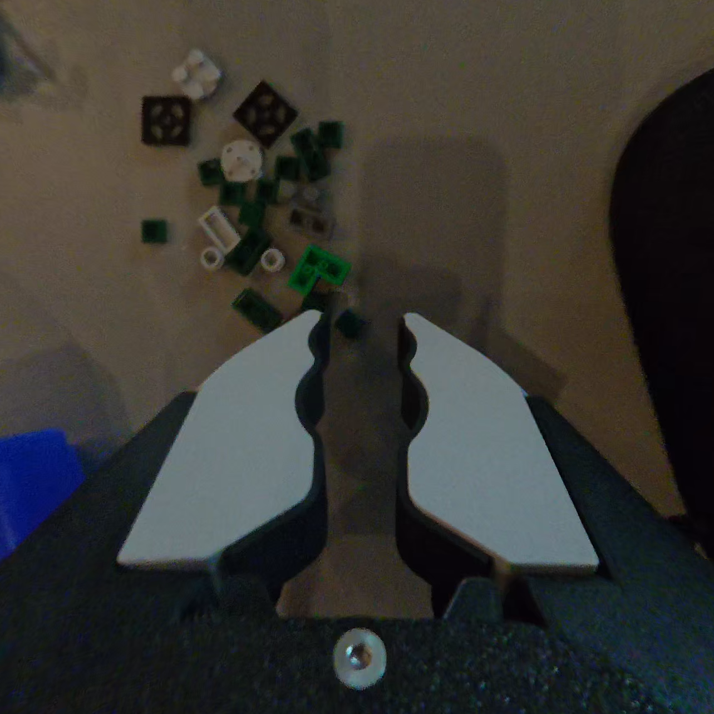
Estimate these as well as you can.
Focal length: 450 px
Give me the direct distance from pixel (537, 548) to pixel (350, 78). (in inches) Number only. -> 6.1
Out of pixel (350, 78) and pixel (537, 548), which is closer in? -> pixel (537, 548)
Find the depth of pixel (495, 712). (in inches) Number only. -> 1.8
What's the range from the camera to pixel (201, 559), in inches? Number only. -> 2.5
